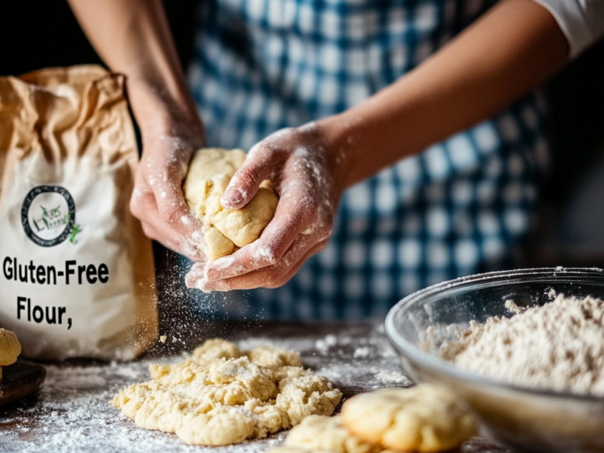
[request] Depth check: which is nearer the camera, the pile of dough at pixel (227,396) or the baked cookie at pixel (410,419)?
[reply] baked cookie
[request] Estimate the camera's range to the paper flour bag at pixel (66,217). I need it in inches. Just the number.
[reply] 33
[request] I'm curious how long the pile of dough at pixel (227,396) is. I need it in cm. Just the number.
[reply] 16
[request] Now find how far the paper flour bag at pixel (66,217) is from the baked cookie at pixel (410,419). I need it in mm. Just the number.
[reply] 372
